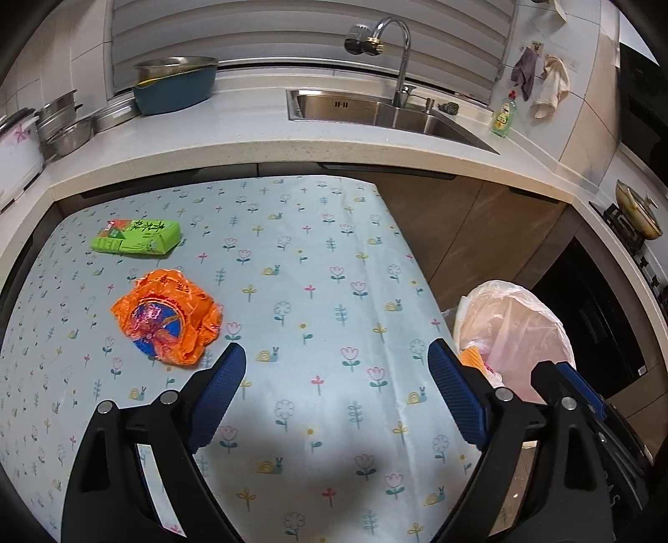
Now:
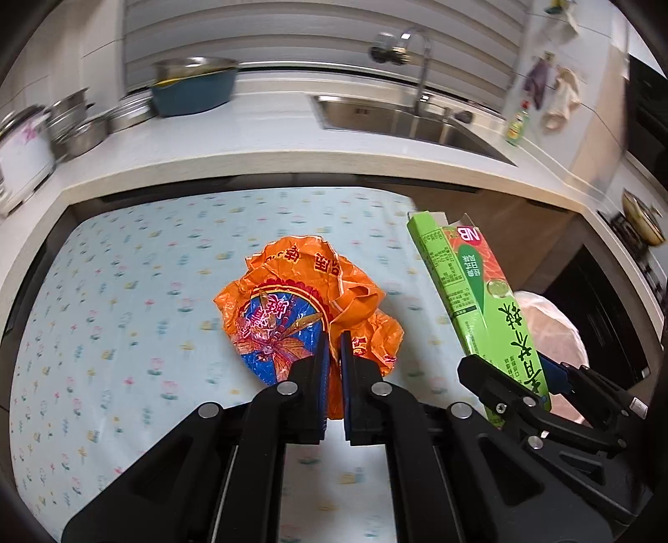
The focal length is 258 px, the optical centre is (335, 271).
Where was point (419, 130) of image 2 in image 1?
[400, 121]
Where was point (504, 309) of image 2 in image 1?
moved
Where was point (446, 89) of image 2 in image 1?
[431, 81]
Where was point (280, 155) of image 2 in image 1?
[241, 146]
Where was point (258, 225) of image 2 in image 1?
[214, 214]
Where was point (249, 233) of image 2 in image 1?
[204, 221]
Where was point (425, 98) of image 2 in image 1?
[406, 90]
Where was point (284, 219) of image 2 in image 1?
[241, 208]
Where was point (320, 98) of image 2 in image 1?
[300, 93]
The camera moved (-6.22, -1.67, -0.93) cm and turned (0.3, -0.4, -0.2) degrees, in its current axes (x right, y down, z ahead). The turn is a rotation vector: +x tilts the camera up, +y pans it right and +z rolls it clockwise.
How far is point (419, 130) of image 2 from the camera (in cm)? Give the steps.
Match in image 1: (400, 121)
Lens distortion: too large to triangulate
Estimated depth ≈ 79.9 cm
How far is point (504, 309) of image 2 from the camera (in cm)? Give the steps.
Match in image 1: it moved, so can't triangulate
Estimated depth ≈ 13.6 cm
